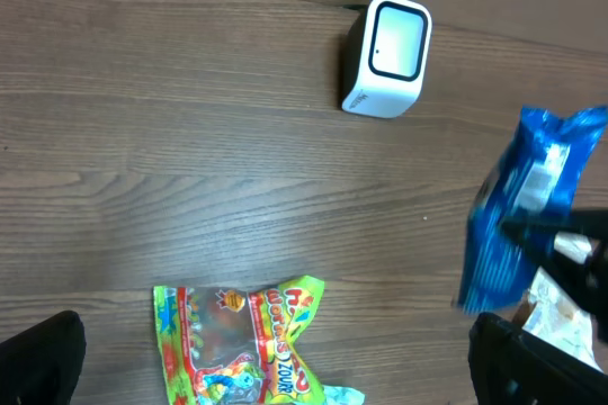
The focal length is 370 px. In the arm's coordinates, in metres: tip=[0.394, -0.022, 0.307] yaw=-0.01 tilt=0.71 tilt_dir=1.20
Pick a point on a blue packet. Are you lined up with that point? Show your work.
Blue packet: pixel (532, 181)
Going straight down, the gripper lands at: (185, 291)
Offset right in the picture ≈ 0.200 m
Offset up in the picture ≈ 0.076 m
Picture right, in the arm's axes = (cos(yaw), sin(yaw)) = (cos(-0.01), sin(-0.01)) = (1.000, -0.010)
Picture up, in the arm's axes = (-sin(yaw), cos(yaw)) = (0.010, 1.000)
Move = offset right · picture right + offset up · picture up = 0.200 · (1.000, -0.010) + 0.076 · (0.010, 1.000) = (0.201, 0.074) m
New position = tip + move = (0.394, -0.022) + (0.201, 0.074) = (0.595, 0.052) m
Distance to move = √(0.201² + 0.074²) = 0.214 m
Lined up (within 0.02 m)? 0.214 ≥ 0.02, so no
